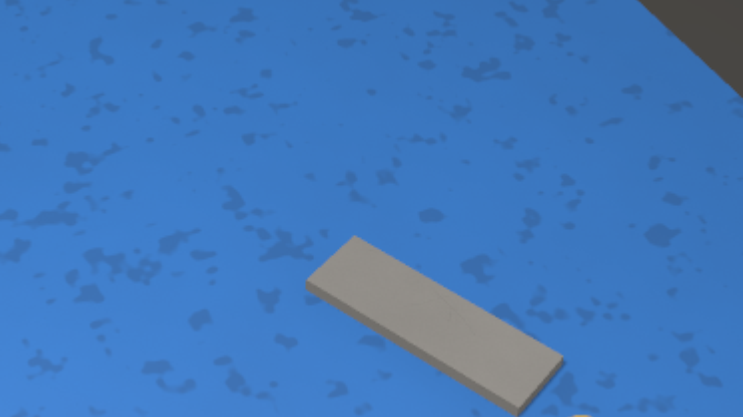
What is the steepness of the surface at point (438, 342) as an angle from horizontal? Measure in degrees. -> 0°
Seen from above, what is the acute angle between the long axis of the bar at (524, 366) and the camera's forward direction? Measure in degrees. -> 58°
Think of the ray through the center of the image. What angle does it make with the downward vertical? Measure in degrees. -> 46°
